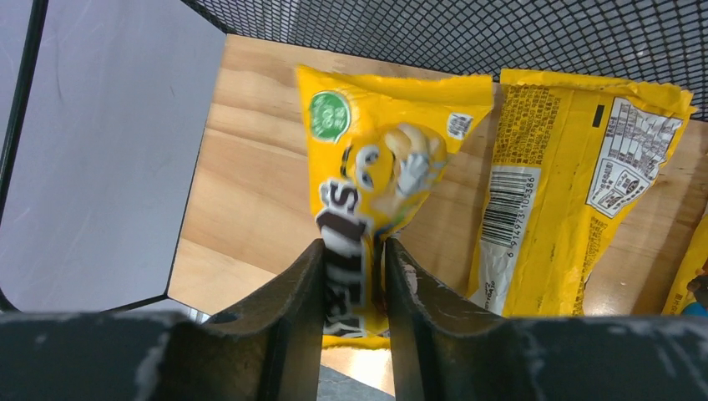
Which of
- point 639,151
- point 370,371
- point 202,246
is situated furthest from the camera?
point 202,246

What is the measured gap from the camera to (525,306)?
4.94 inches

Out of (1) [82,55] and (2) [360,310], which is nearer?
(2) [360,310]

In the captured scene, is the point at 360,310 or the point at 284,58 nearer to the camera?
the point at 360,310

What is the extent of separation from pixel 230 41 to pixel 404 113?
119 mm

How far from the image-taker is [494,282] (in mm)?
133

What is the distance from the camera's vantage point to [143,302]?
38.1 cm

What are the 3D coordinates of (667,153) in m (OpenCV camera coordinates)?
(0.106, -0.017, 0.123)

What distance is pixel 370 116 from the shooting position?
12.8 centimetres

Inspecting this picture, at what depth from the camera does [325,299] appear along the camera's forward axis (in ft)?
0.413

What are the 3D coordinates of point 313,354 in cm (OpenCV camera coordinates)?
(-1.3, 4.1, 9.7)

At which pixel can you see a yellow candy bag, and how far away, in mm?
(376, 167), 126 mm

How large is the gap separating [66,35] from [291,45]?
19.0cm

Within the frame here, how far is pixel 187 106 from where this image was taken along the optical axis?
1.216 feet

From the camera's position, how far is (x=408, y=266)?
0.363 ft

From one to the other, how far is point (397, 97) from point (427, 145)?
22mm

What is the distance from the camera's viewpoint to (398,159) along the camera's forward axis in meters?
0.126

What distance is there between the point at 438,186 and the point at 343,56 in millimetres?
78
